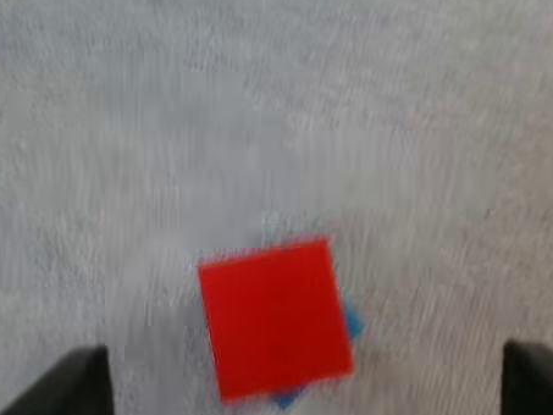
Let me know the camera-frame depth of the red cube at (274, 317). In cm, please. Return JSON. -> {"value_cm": 19.4}
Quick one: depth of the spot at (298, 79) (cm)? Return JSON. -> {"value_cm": 30.2}
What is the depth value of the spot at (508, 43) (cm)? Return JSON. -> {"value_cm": 29.0}
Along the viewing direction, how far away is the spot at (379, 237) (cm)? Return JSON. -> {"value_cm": 28.7}
